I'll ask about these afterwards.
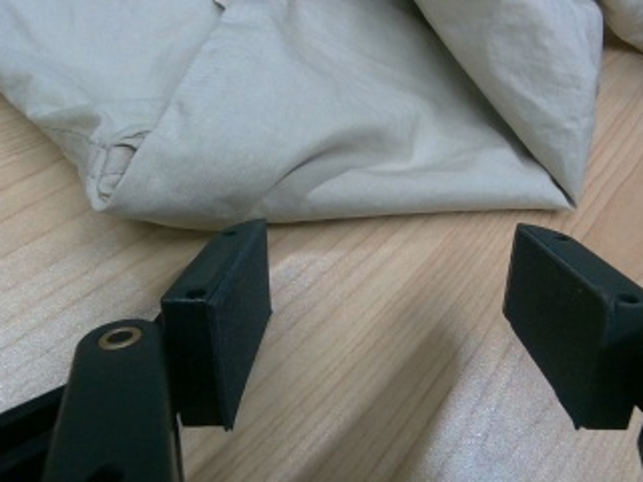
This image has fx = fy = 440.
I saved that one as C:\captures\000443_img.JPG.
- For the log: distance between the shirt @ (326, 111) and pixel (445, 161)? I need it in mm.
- It comes to 45 millimeters.
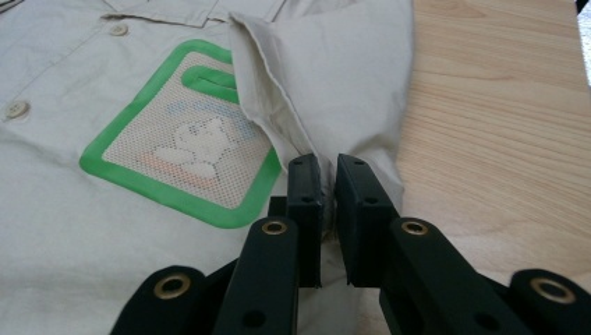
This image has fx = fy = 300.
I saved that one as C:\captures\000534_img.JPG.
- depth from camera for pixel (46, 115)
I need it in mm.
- Roughly 155 millimeters.
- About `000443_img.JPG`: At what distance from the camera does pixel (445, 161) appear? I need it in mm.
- Maybe 138 millimeters.
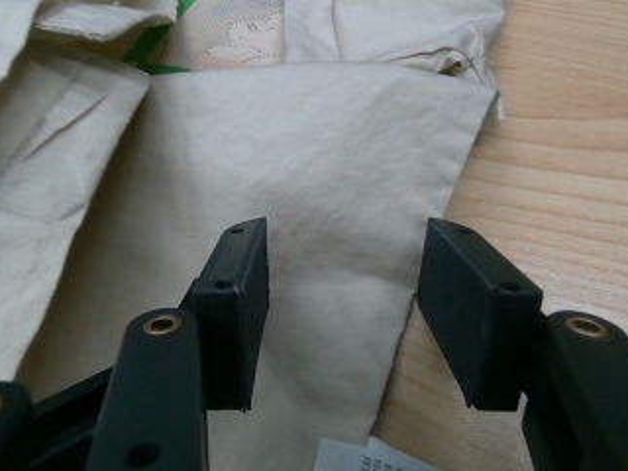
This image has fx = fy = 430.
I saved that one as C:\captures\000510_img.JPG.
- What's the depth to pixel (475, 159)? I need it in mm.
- 129 millimeters.
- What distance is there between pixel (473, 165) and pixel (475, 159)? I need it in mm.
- Around 3 millimeters, point to point.
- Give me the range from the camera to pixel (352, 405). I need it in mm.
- Somewhere near 99 millimeters.
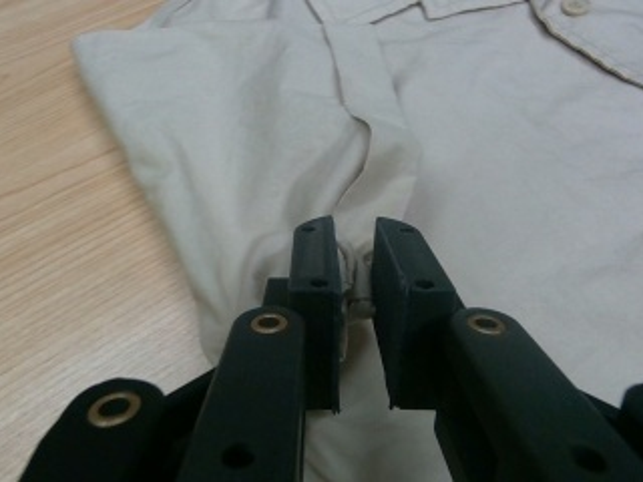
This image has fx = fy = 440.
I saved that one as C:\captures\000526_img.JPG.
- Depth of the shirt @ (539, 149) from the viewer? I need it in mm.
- About 148 millimeters from the camera.
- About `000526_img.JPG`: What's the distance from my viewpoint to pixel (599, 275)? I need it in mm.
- About 126 millimeters.
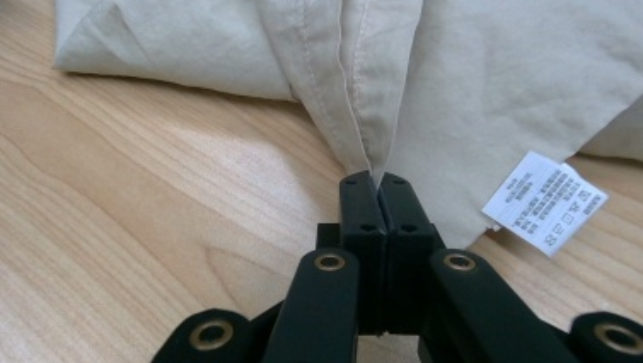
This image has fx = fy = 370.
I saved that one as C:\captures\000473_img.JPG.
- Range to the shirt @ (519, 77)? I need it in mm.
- About 123 millimeters.
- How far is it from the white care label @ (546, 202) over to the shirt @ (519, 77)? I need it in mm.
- ~43 millimeters
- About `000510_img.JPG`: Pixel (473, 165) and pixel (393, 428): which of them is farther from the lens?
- Pixel (473, 165) is the farther one.
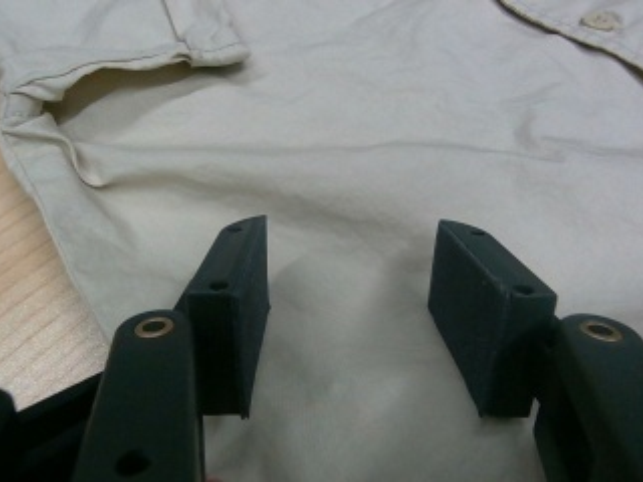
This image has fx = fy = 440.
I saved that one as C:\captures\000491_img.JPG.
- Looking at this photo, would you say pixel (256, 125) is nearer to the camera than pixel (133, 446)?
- no
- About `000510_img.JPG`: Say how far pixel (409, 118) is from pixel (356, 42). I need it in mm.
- About 58 millimeters, straight-line.
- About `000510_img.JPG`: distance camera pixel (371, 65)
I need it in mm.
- 125 millimeters, roughly.
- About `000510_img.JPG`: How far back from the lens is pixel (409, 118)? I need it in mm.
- I'd estimate 116 millimeters.
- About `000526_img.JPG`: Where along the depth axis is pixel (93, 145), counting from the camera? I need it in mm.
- About 157 millimeters.
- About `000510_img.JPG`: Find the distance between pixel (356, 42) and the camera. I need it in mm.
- Estimated at 157 millimeters.
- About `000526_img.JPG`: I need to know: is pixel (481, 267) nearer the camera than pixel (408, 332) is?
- no
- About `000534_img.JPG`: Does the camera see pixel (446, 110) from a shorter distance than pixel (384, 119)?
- no
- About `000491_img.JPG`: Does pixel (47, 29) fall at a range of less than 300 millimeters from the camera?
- yes
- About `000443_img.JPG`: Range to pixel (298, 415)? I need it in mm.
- Depth: 98 millimeters.
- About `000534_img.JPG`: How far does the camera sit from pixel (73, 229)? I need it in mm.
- Estimated at 124 millimeters.
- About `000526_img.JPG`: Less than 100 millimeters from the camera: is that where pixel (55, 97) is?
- no
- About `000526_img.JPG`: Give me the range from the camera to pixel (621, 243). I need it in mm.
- The camera is 131 millimeters from pixel (621, 243).
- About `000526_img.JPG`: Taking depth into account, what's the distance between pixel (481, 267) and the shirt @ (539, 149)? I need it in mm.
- Best guess: 52 millimeters.
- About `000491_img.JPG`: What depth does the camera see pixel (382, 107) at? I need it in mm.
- 142 millimeters, roughly.
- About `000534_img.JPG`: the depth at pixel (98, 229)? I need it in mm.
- I'd estimate 123 millimeters.
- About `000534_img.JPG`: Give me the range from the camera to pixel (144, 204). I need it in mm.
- It's 129 millimeters away.
